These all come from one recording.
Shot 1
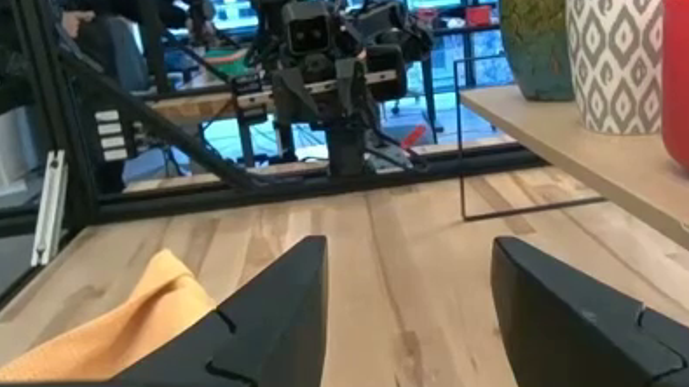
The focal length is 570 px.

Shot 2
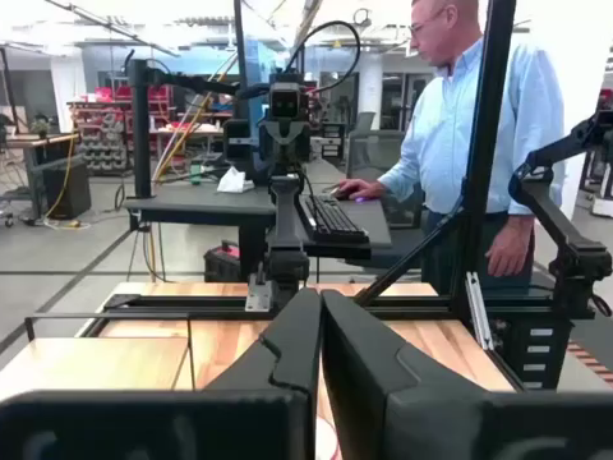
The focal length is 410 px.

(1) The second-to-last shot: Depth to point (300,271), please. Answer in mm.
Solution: 88
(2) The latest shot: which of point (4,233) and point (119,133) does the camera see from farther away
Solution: point (119,133)
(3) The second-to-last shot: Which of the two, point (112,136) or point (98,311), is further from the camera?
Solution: point (112,136)
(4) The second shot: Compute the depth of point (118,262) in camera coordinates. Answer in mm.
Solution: 2571
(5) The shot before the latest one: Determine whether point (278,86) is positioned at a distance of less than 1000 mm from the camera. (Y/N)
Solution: Y.
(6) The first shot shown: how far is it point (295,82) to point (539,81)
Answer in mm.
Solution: 240
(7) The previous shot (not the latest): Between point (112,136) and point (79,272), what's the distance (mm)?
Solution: 214
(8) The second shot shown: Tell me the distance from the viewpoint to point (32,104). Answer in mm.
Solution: 3350
